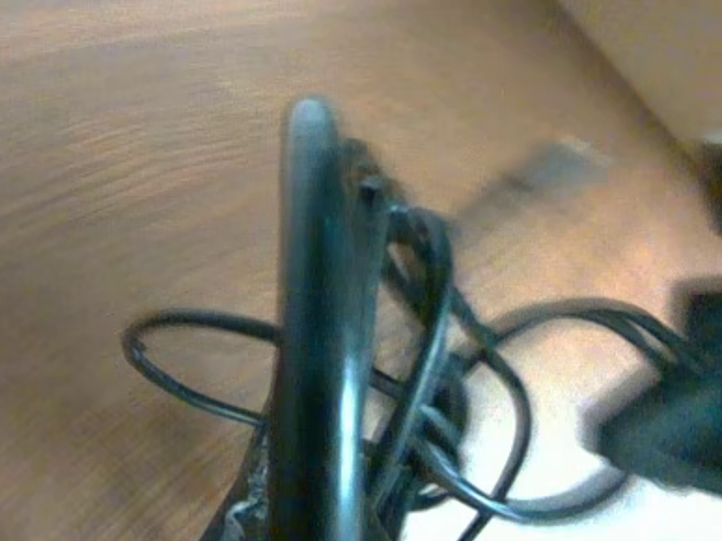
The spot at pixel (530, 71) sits 71.6 cm from the camera.
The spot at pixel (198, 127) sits 37.5 cm from the camera.
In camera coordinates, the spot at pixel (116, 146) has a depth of 33.2 cm.
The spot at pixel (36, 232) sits 28.2 cm from the camera.
